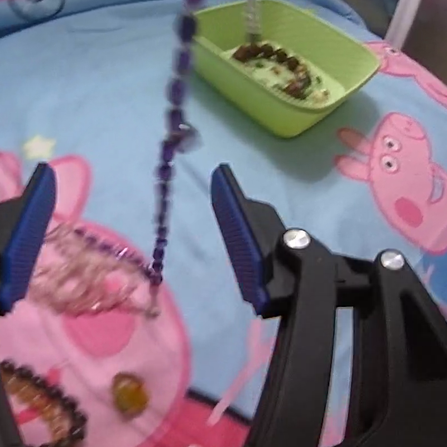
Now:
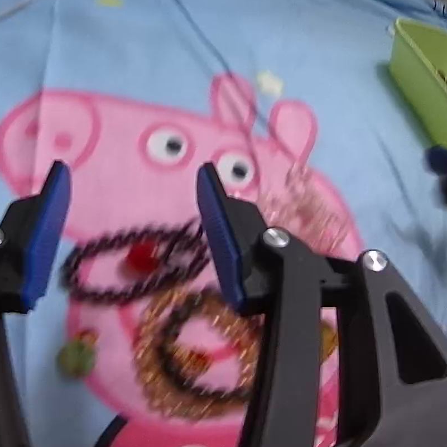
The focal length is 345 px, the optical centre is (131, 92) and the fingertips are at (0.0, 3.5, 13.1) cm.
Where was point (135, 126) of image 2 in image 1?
out of view
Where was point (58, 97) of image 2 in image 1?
out of view
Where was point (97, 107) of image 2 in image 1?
out of view
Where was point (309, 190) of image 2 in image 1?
[85, 245]
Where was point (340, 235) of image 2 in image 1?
[133, 283]
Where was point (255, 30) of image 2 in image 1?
[29, 94]
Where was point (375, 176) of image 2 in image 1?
[176, 201]
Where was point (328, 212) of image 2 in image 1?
[110, 263]
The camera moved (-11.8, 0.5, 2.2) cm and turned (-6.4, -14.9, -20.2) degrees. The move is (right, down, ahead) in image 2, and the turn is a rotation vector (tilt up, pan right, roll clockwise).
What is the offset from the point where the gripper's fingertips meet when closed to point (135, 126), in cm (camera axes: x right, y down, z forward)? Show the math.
In image 1: out of view, so can't triangulate
Estimated depth ≈ 21.2 cm
Right of the camera = (x − centre x) × depth / focal length = (135 − 131) × 21.2 / 345 = 0.2 cm
Down from the camera = (y − centre y) × depth / focal length = (126 − 92) × 21.2 / 345 = 2.1 cm
Offset = (right, down, depth) − fingertips = (0.2, 2.1, 21.2) − (0.0, 3.5, 13.1) = (0.2, -1.4, 8.1) cm
Would closing now pinch that exact spot? no
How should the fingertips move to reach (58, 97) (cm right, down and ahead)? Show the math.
In image 1: out of view, so can't triangulate
Estimated depth ≈ 21.9 cm
Right of the camera = (x − centre x) × depth / focal length = (58 − 131) × 21.9 / 345 = -4.6 cm
Down from the camera = (y − centre y) × depth / focal length = (97 − 92) × 21.9 / 345 = 0.3 cm
Offset = (right, down, depth) − fingertips = (-4.6, 0.3, 21.9) − (0.0, 3.5, 13.1) = (-4.6, -3.2, 8.8) cm
Would closing now pinch that exact spot? no
